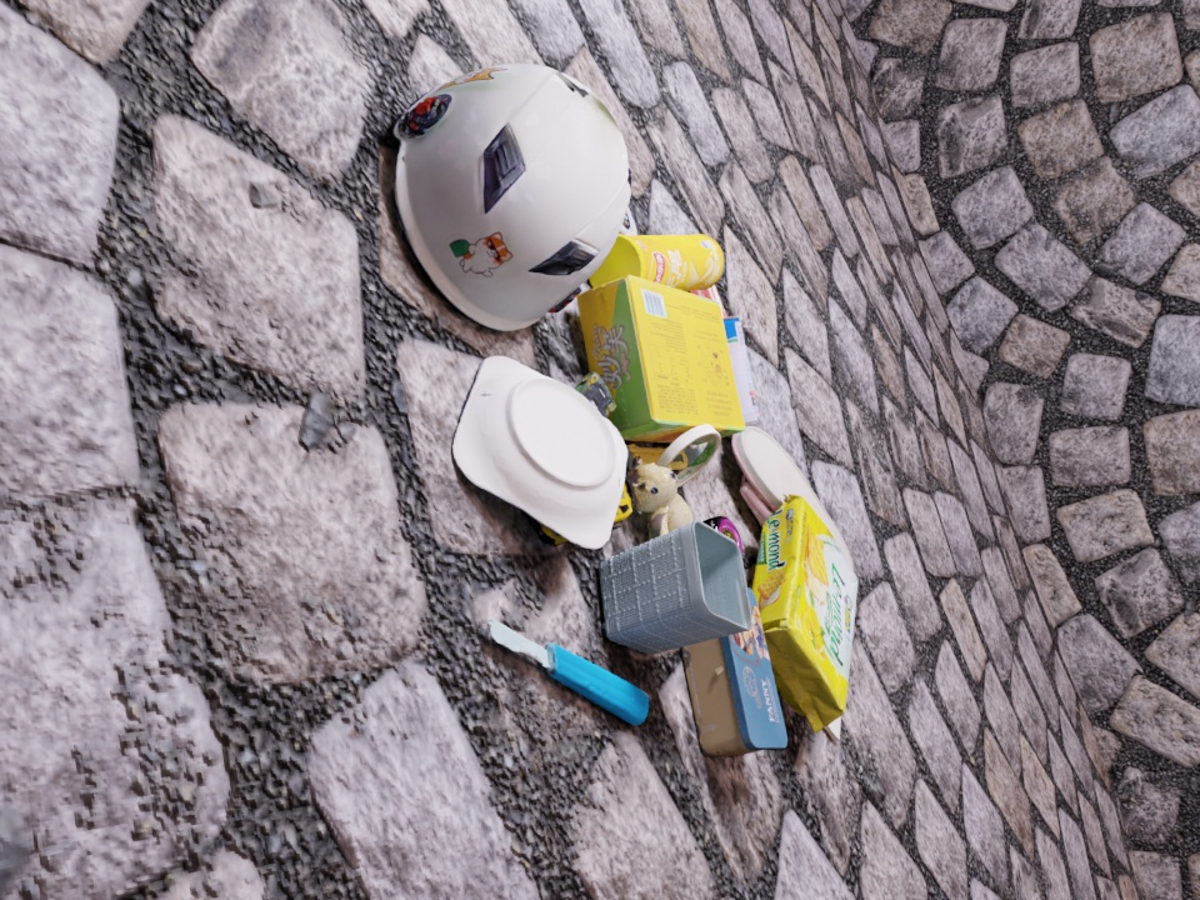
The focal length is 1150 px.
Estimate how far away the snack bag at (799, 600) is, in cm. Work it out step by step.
Edge pixels: (782, 503), (835, 723)
Physical size parallel to the image plane ~ 25.9 cm
Apparent size = sqrt((835 - 782)**2 + (723 - 503)**2) = 226 px
Depth = focal length * physical size / apparent size = 1150 * 25.9 / 226 = 131.8 cm
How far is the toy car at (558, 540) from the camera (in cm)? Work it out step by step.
Edge pixels: (540, 539), (632, 495)
Physical size parallel to the image plane ~ 9.2 cm
Apparent size = sqrt((632 - 540)**2 + (539 - 495)**2) = 102 px
Depth = focal length * physical size / apparent size = 1150 * 9.2 / 102 = 103.7 cm
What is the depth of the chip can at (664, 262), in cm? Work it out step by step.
Edge pixels: (596, 269), (724, 268)
Physical size parallel to the image plane ~ 14.7 cm
Apparent size = sqrt((724 - 596)**2 + (269 - 268)**2) = 128 px
Depth = focal length * physical size / apparent size = 1150 * 14.7 / 128 = 132.1 cm
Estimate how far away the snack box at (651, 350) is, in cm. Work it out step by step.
Edge pixels: (586, 359), (732, 359)
Physical size parallel to the image plane ~ 15.7 cm
Apparent size = 732 - 586 = 146 px
Depth = focal length * physical size / apparent size = 1150 * 15.7 / 146 = 123.7 cm
